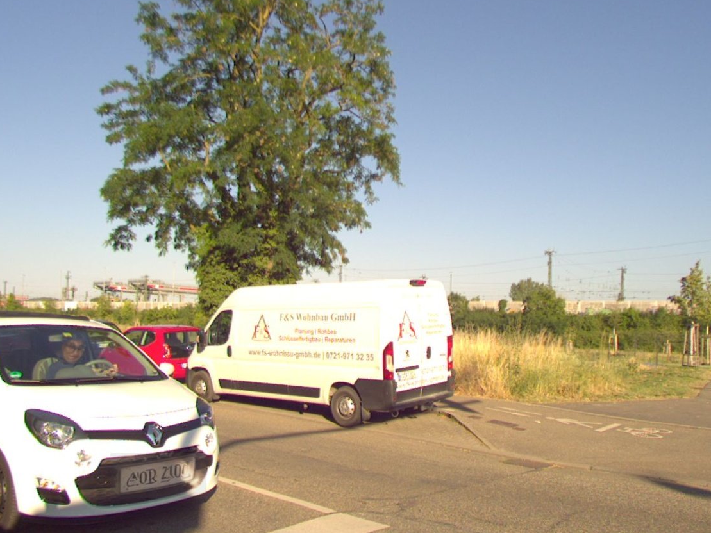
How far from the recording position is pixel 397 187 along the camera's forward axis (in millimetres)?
23789

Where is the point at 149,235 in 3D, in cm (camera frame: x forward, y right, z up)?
(2624, -846, 122)

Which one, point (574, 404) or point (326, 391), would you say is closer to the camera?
point (326, 391)

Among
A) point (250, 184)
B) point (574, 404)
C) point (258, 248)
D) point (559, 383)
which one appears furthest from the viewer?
point (258, 248)

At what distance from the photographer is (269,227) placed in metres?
22.8

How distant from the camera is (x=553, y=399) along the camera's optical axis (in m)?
14.5

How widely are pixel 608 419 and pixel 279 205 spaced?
15684mm

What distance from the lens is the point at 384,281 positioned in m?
10.8

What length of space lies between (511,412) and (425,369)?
2.46m

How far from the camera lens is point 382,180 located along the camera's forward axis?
2788 cm

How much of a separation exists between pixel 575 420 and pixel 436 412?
257 cm

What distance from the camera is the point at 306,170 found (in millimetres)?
21500

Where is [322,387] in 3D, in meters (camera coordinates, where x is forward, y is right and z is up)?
(11.08, -0.59, -2.05)

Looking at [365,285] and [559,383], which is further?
[559,383]

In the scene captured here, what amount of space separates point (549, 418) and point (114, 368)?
8.72 metres

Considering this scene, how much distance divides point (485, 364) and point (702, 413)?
15.7 ft

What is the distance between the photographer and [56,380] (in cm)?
573

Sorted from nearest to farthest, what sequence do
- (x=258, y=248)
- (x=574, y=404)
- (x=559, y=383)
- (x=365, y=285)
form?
(x=365, y=285) < (x=574, y=404) < (x=559, y=383) < (x=258, y=248)

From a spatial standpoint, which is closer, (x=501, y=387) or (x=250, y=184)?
(x=501, y=387)

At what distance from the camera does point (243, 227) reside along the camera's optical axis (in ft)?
76.7

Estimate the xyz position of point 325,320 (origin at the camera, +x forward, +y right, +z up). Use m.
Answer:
(11.10, -0.53, -0.91)

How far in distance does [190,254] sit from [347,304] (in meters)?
16.0

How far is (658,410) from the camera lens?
44.6ft
